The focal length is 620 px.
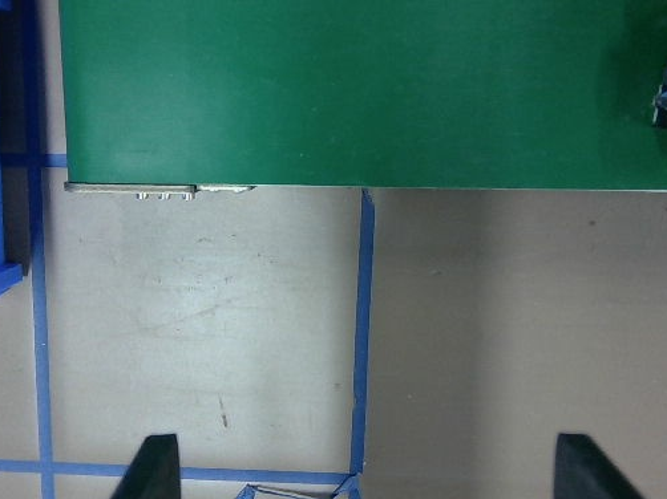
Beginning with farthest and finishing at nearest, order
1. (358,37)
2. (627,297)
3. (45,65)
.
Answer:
(627,297) → (45,65) → (358,37)

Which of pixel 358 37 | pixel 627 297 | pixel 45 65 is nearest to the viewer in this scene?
pixel 358 37

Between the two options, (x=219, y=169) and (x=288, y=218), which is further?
(x=288, y=218)

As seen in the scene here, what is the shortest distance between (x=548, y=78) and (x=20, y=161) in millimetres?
361

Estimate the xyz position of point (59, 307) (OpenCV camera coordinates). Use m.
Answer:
(-0.205, 0.043, 0.459)

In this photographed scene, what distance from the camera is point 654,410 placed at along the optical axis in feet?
1.553

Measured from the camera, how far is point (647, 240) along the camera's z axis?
447 millimetres

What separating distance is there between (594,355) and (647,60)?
21.7 centimetres

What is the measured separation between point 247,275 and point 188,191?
0.104m

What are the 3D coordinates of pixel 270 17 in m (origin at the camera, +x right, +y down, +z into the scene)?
(-0.037, -0.135, 0.353)

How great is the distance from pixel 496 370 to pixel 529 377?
0.084 ft

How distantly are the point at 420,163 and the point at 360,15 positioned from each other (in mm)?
93

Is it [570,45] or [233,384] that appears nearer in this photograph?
[570,45]

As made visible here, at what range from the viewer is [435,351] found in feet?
1.524

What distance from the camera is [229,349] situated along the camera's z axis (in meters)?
0.465

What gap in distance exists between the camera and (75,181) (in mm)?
369

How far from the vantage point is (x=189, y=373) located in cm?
46.9

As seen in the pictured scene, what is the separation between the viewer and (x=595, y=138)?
0.367 metres

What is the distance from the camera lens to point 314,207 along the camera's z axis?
44.3 cm

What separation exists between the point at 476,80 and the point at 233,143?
0.149 metres

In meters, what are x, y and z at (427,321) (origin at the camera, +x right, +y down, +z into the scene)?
(0.069, 0.054, 0.460)

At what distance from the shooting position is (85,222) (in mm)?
446
